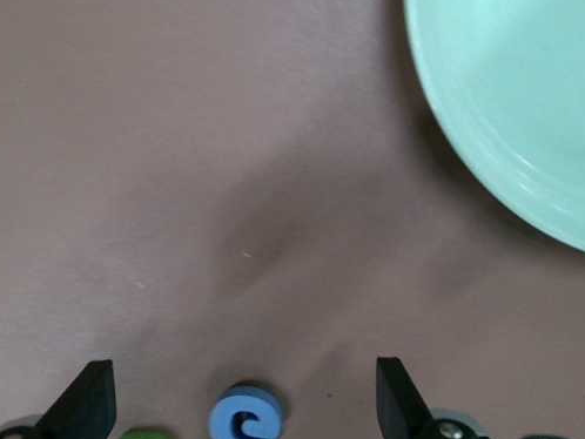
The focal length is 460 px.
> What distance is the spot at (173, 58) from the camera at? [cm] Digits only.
18.0
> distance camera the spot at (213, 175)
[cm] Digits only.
18.9
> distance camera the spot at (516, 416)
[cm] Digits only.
20.5
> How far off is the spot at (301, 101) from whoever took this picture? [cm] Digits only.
18.1
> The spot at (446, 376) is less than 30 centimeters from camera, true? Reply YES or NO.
YES
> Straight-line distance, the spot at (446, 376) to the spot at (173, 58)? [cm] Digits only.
17.8
